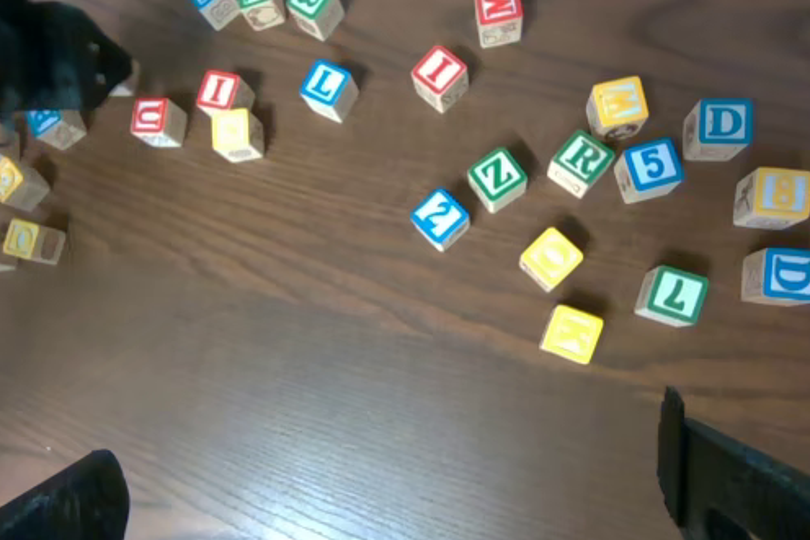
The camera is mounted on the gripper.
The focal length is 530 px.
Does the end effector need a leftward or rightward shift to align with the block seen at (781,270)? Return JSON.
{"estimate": "right"}

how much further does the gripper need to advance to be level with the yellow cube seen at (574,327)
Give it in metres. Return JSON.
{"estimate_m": 0.226}

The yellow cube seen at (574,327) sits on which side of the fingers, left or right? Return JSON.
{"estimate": "right"}

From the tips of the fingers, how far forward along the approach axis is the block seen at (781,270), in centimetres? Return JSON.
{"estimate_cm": 22.2}

